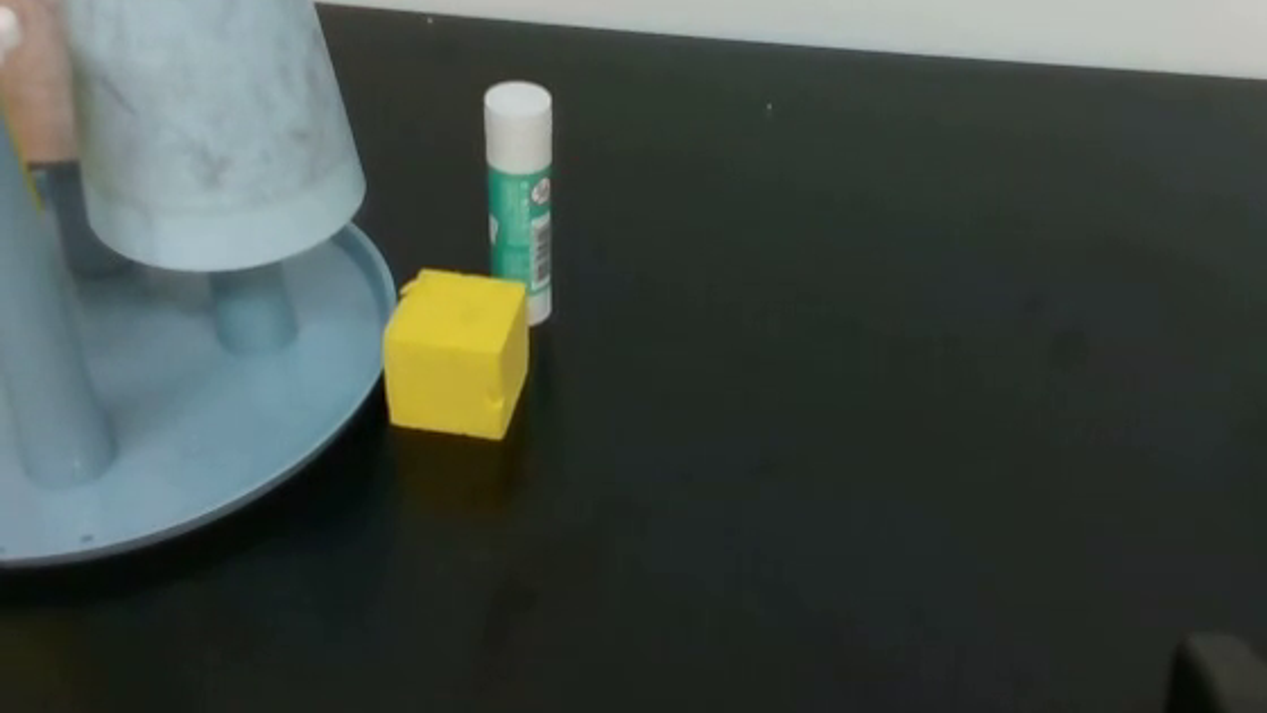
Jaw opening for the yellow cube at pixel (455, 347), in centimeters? 3.7
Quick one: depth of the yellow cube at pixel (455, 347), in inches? 13.3
